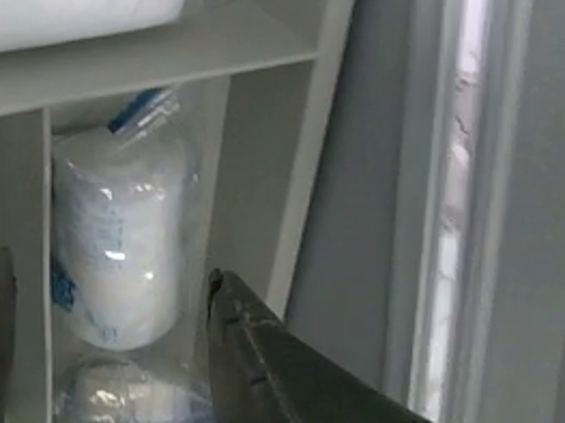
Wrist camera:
Q1. which of the point at (245,413) and the point at (327,329) does the camera see from farther away
A1. The point at (327,329)

Q2. What distance separates the point at (187,142) from the camera? A rough figure will do.
A2. 0.20 metres

Q3. If you measured from the camera, would the point at (346,340) or the point at (241,411) be closer?
A3. The point at (241,411)

Q4. The point at (445,383) — depth? A rough figure will do.
A4. 0.21 metres

Q5. Give the 3D distance separating the point at (237,127) and the point at (187,142). A rough figure will do.
A5. 0.03 metres

Q6. Can you tell if the point at (237,127) is more than 0.5 metres away from the camera?
A6. No

Q7. How distant is the point at (445,383) from the point at (241,411)? A rough figure will do.
A7. 0.12 metres

